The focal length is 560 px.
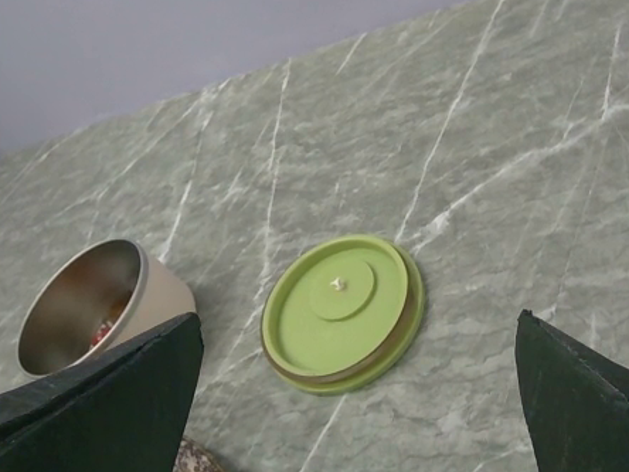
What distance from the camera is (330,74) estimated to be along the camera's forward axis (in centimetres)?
56.4

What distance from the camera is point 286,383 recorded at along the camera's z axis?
35.8 centimetres

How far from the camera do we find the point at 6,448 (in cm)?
7.6

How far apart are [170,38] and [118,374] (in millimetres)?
625

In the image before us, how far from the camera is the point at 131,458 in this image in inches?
4.34

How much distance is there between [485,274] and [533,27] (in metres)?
0.243

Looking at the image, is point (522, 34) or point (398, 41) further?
point (398, 41)

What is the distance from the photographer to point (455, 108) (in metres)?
0.438

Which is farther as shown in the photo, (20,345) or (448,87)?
(448,87)

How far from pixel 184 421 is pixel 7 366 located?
1.554 ft

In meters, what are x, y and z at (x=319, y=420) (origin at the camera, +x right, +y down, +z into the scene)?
(0.003, 0.110, 0.329)

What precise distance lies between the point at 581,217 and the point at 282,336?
20.5 cm

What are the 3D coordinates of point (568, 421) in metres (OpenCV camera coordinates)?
(0.048, 0.035, 0.100)

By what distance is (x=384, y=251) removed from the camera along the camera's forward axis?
1.194 ft

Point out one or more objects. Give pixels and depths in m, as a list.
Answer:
- green lid (337, 312): 0.354 m

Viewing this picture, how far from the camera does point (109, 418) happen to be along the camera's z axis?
0.102 meters

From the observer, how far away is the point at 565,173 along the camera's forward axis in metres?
0.344

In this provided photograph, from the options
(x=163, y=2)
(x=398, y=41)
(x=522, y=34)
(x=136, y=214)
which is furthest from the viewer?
(x=163, y=2)
